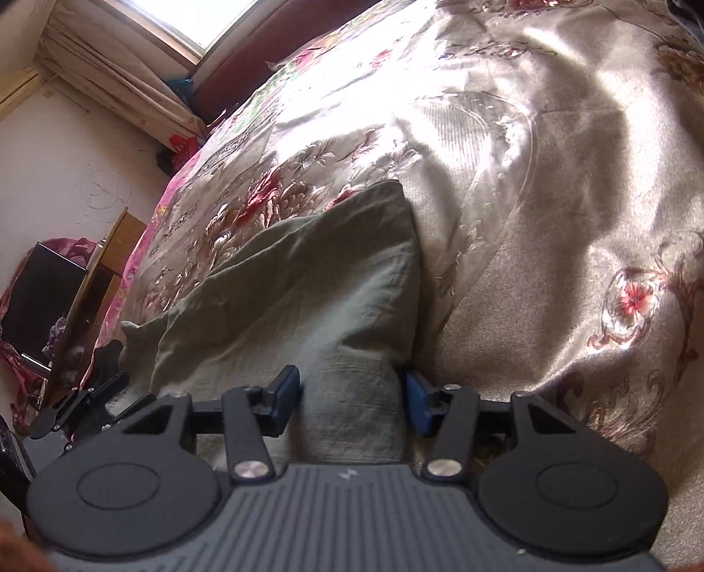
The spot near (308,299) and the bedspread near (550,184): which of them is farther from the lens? spot near (308,299)
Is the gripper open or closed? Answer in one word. Open
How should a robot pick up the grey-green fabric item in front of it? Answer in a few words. Pinch a fold and lift gently.
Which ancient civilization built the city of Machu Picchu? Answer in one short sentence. The Inca built Machu Picchu.
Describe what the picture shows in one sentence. A gripper is positioned at a folded grey-green cloth lying on a shiny, floral-patterned bedspread in a room with a window and curtain.
